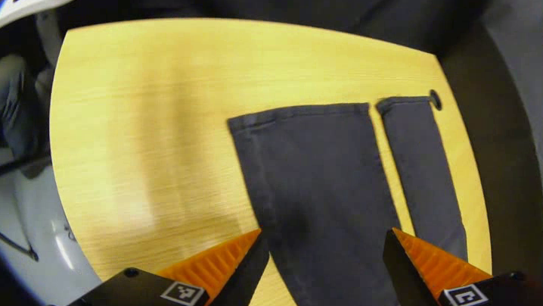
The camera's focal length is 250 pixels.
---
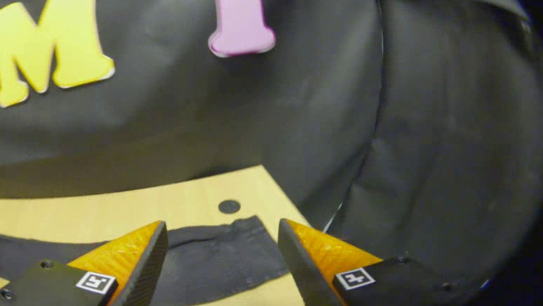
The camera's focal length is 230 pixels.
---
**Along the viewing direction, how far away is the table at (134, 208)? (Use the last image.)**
The distance from the camera to the table at (134, 208) comes out to 0.473 metres.

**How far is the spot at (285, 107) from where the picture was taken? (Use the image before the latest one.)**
The spot at (285, 107) lies at roughly 0.266 metres from the camera.

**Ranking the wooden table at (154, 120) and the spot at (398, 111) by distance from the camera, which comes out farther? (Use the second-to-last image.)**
Of the wooden table at (154, 120) and the spot at (398, 111), the one with the larger depth is the spot at (398, 111).

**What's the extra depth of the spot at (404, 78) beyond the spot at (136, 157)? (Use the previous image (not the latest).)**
The depth gap between the spot at (136, 157) and the farther spot at (404, 78) is 0.199 metres.

